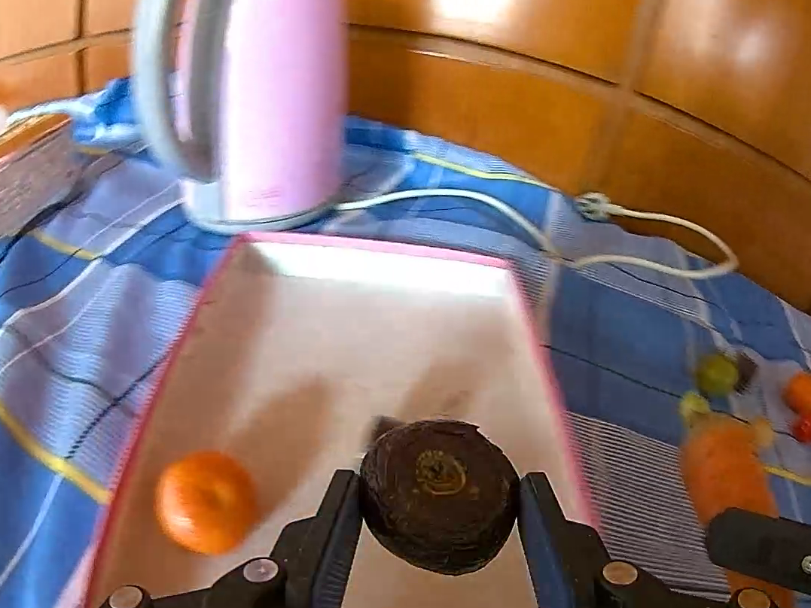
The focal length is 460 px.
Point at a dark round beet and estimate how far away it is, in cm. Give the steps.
Pixel: (440, 490)
Edges: (361, 497), (516, 497)
Span in pixels = 516 - 361 = 155 px
True span ~ 3.9 cm
Distance = focal length * true span / span in pixels = 460 * 3.9 / 155 = 11.6 cm
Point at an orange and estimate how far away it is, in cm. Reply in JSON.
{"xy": [205, 507], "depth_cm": 14.2}
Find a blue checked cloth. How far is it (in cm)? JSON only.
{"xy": [47, 341], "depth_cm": 21.4}
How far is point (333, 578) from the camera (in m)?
0.084
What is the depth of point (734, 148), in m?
0.411
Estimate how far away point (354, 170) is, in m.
0.458
